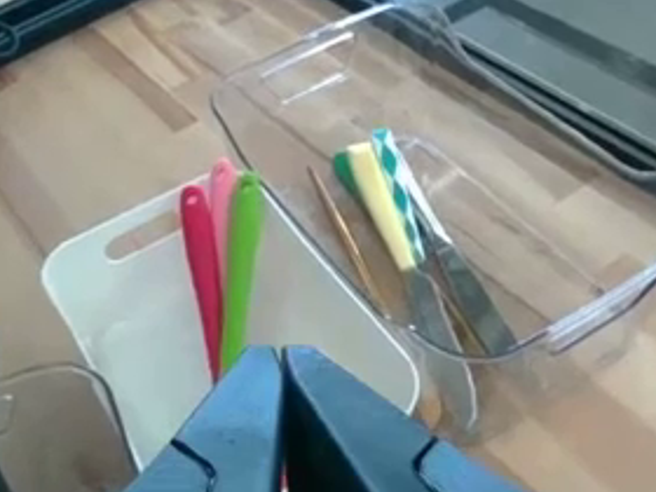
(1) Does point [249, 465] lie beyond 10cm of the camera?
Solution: no
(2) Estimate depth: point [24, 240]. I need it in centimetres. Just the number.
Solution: 54.6
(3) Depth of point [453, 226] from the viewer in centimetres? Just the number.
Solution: 53.2
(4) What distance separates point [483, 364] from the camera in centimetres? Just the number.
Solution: 42.2
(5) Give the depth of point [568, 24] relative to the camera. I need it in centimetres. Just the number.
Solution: 213.4
